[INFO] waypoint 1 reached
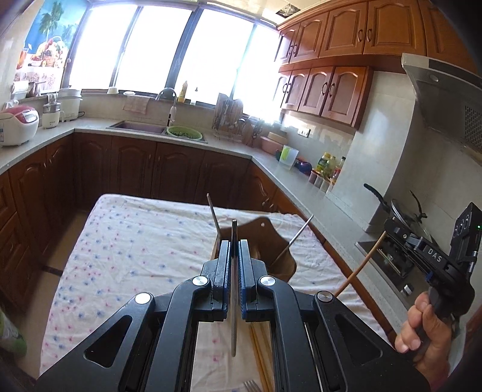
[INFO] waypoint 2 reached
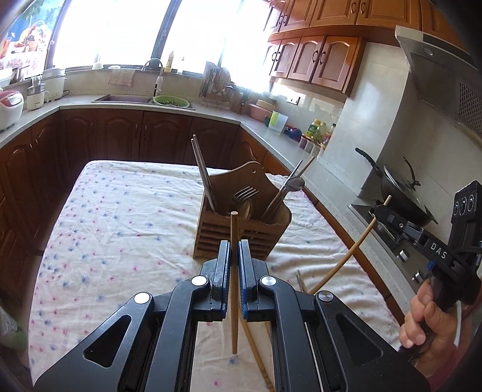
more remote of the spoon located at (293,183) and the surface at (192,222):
the surface at (192,222)
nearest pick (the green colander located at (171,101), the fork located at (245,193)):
the fork
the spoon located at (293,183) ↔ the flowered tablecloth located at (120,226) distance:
35 cm
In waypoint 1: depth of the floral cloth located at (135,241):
41 cm
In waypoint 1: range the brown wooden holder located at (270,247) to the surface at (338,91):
117 cm
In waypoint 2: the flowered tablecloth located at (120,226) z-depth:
33 cm
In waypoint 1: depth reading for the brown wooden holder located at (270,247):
35 cm
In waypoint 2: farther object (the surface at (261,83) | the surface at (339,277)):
the surface at (261,83)
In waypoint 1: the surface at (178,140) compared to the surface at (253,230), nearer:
the surface at (253,230)
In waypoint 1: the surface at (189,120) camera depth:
165 cm
